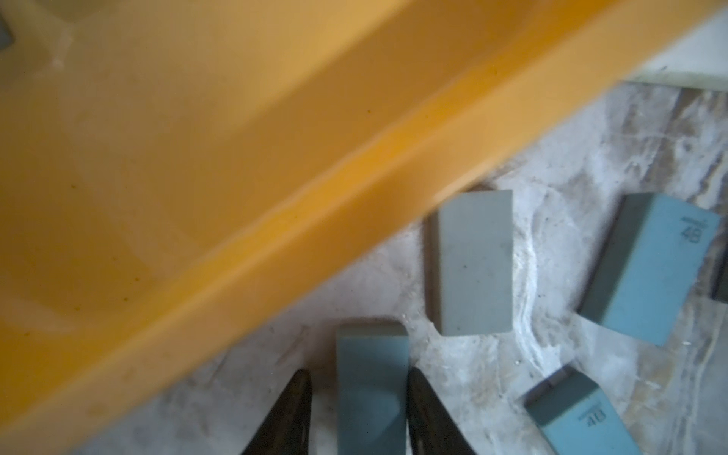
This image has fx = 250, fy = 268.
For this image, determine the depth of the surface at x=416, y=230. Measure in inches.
3.5 in

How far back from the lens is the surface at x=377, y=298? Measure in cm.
9.1 cm

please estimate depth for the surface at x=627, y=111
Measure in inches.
3.4 in

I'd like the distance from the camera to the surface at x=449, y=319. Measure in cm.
8.3 cm

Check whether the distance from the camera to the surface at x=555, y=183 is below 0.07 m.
No

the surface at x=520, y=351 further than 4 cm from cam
Yes

